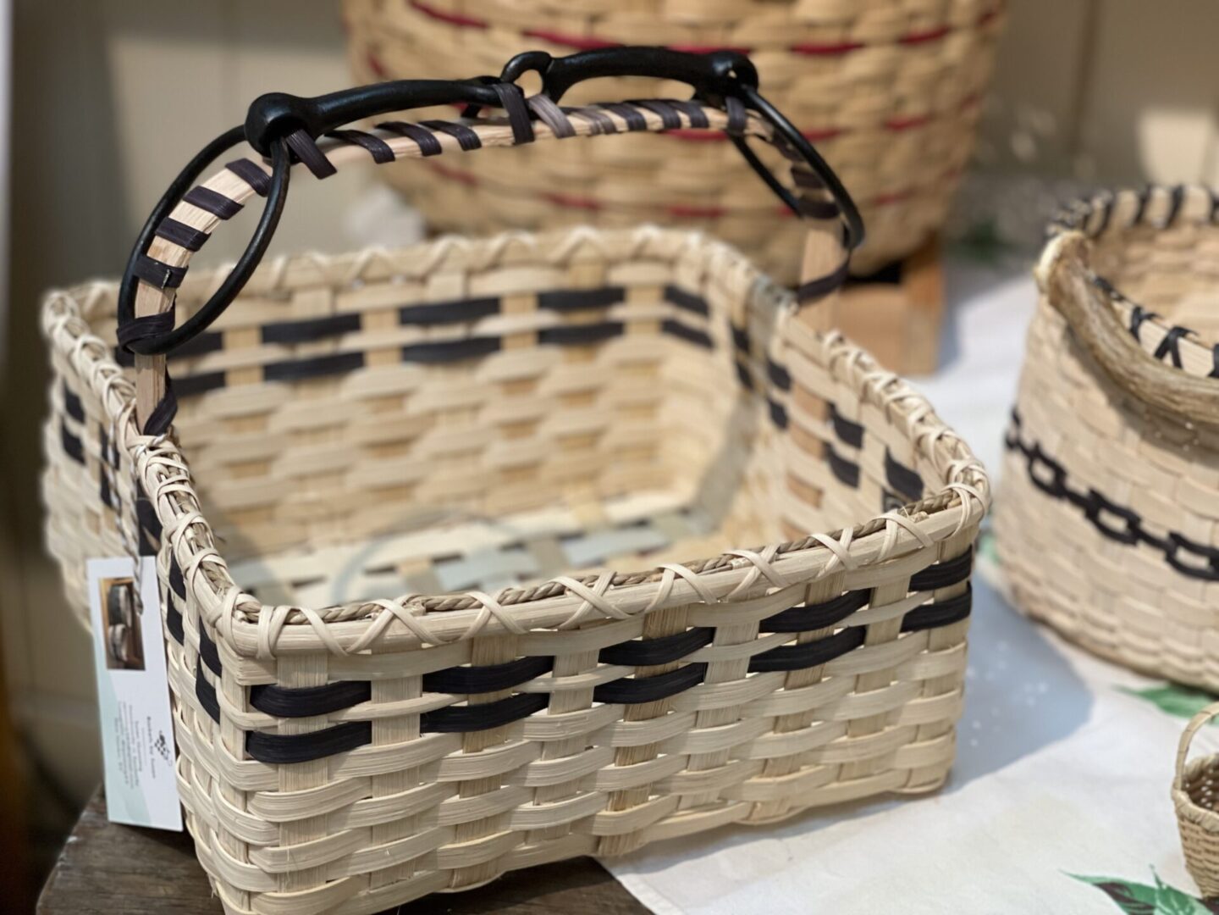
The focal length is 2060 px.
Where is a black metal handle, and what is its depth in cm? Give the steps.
Position in the image: (478, 91)
Edge pixels: (149, 219), (752, 85)
Size in pixels = √((752 − 149)² + (219 − 85)²) = 618 px
Actual size ≈ 20.2 cm
Distance = focal length × actual size / size in pixels = 2060 × 20.2 / 618 = 67.3 cm
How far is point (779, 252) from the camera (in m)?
0.956
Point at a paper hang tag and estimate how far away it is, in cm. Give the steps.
Position in the image: (133, 693)
Edge pixels: (118, 559), (147, 825)
Size in pixels = √((147 − 118)² + (825 − 559)²) = 268 px
Actual size ≈ 9.3 cm
Distance = focal length × actual size / size in pixels = 2060 × 9.3 / 268 = 71.5 cm
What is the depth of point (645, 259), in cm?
91.9
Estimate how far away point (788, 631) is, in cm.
67.4
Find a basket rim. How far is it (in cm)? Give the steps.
Position in the image: (562, 592)
Edge pixels: (146, 482), (986, 482)
Size in pixels = 986 − 146 = 840 px
Actual size ≈ 27.0 cm
Distance = focal length × actual size / size in pixels = 2060 × 27.0 / 840 = 66.2 cm
